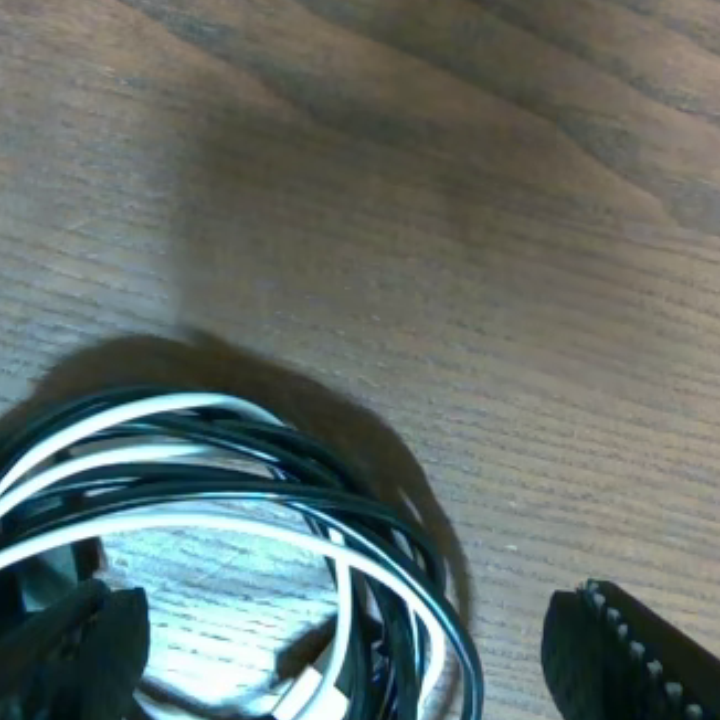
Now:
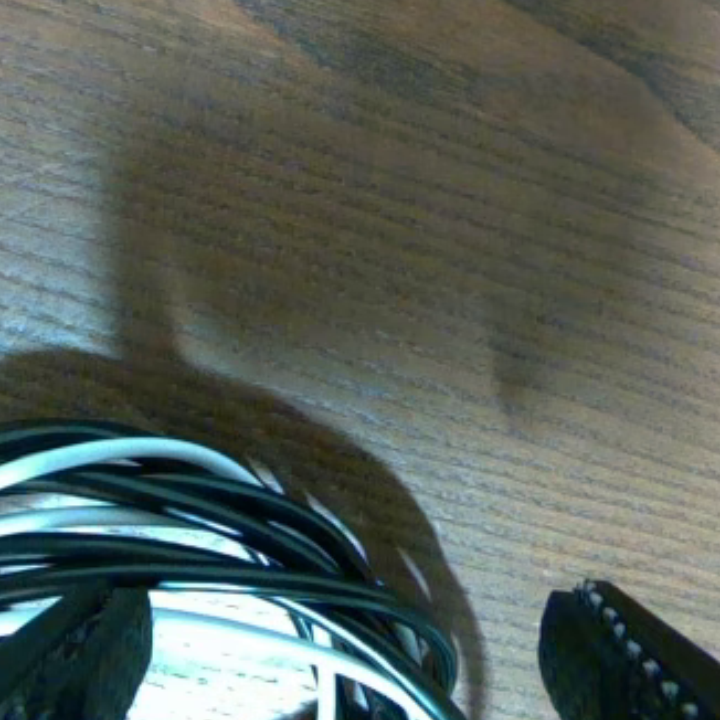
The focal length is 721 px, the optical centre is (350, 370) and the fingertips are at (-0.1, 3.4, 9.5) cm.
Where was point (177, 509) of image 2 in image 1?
[229, 448]
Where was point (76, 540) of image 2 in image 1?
[150, 467]
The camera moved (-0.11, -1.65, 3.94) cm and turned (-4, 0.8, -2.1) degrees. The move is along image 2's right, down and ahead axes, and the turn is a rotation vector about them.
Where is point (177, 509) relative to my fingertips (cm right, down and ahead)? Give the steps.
In image 1: (229, 448)
Lens distortion: small
Without the rotation = (229, 448) rotated by (4, -0.8, 2.1) degrees = (217, 393)
Shift in y = 393 - 509 = -116 px
Pixels from centre = 393 - 370 = 23 px
Depth = (focal length × move down - pixels from centre × move ahead) / shift = (721 × (-1.65) - 23 × 3.94) / (-116) = (-1189.65 - 90.62) / (-116) = -1280.27 / (-116) = 11.0 cm
Right of the camera = (x - centre x) × depth / focal length = (177 - 350) × 11.0 / 721 = -2.6 cm
Down from the camera = (y - centre y) × depth / focal length = (509 - 370) × 11.0 / 721 = 2.1 cm
From the fingertips = (right, down, depth) - fingertips = (-2.6, 2.1, 11.0) - (-0.1, 3.4, 9.5) = (-2.5, -1.3, 1.5) cm
If I closed now, would that point be between the fingertips? no
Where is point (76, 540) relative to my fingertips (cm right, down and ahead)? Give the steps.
In image 1: (150, 467)
Lens distortion: small
Without the rotation = (150, 467) rotated by (4, -0.8, 2.1) degrees = (138, 409)
Shift in y = 409 - 540 = -131 px
Pixels from centre = 409 - 370 = 39 px
Depth = (focal length × move down - pixels from centre × move ahead) / shift = (721 × (-1.65) - 39 × 3.94) / (-131) = (-1189.65 - 153.66) / (-131) = -1343.31 / (-131) = 10.3 cm
Right of the camera = (x - centre x) × depth / focal length = (76 - 350) × 10.3 / 721 = -3.9 cm
Down from the camera = (y - centre y) × depth / focal length = (540 - 370) × 10.3 / 721 = 2.4 cm
From the fingertips = (right, down, depth) - fingertips = (-3.9, 2.4, 10.3) - (-0.1, 3.4, 9.5) = (-3.8, -1.0, 0.8) cm
If I closed now, would that point be between the fingertips? maybe
